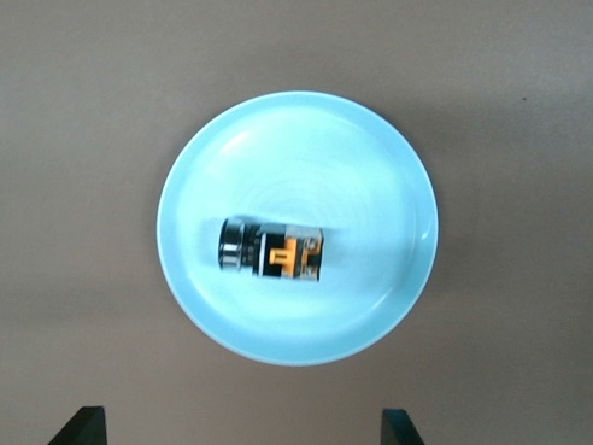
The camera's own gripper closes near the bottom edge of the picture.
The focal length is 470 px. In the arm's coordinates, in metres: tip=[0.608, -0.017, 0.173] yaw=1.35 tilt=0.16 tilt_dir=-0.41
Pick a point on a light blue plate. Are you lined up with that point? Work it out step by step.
Light blue plate: pixel (305, 158)
Going straight down, the gripper lands at: (265, 283)
Error right in the image: about 0.029 m
Error up in the image: about 0.087 m
Image right, in the arm's axes = (cos(yaw), sin(yaw)) = (cos(1.35), sin(1.35)) = (0.219, 0.976)
Image up, in the arm's axes = (-sin(yaw), cos(yaw)) = (-0.976, 0.219)
Move = error right * image right + error up * image up = 0.029 * (0.219, 0.976) + 0.087 * (-0.976, 0.219) = (-0.079, 0.047) m
Target = tip + move = (0.608, -0.017) + (-0.079, 0.047) = (0.529, 0.030) m
Length of the move = sqrt((-0.079)^2 + 0.047^2) = 0.092 m
Lined up (within 0.02 m)? 0.092 >= 0.02, so no
